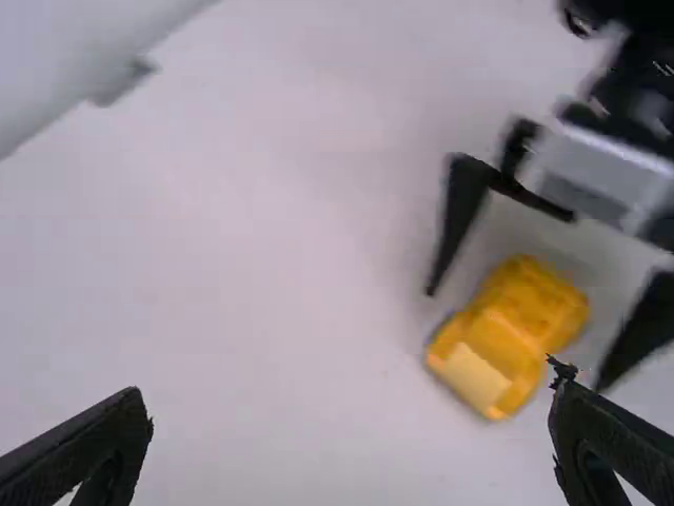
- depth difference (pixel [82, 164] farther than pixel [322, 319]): 3.0 in
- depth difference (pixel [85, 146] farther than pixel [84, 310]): 2.9 in
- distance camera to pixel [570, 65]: 14.2 in
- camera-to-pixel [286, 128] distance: 13.7 in
